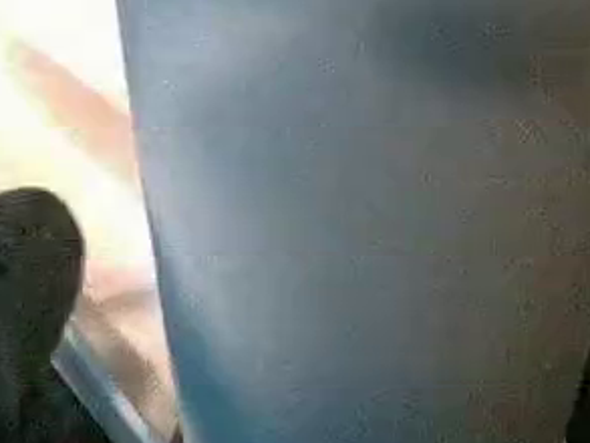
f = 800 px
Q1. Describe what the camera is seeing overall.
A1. A large, smooth grey surface with a bluish tint fills most of the view, turning brownish toward the right. On the left there is a very bright, washed-out area with pale yellow and pinkish tones, and a dark rounded shape in front of it. The picture is blurry, so it's hard to say what the objects are.

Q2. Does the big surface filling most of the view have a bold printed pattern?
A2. No, it looks plain, with soft shading.

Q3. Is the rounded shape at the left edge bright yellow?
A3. No, it's dark, nearly black.

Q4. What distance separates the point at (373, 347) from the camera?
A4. 2.6 inches

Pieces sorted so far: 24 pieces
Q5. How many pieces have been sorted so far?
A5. So far, 24 pieces have been sorted.

